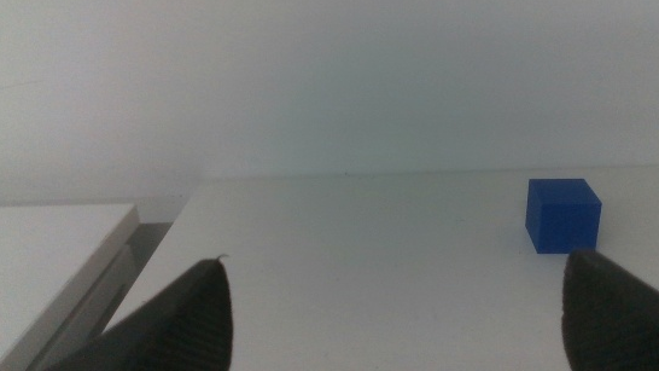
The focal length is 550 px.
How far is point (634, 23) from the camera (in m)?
0.585
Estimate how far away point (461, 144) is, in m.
0.638
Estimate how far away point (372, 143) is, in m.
0.637
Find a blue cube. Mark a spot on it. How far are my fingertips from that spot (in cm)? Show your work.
Where the fingertips would meet: at (396, 296), depth: about 11.9 cm
Blue cube: at (563, 201), depth: about 46.3 cm
Forward = object depth - fingertip depth = 46.3 - 11.9 = 34.4 cm
Right of the fingertips: about 15.2 cm
Down from the fingertips: about 0.9 cm
Straight-line distance = sqrt(forward^2 + right^2 + down^2) = sqrt(34.4^2 + 15.2^2 + 0.9^2) = 37.6 cm
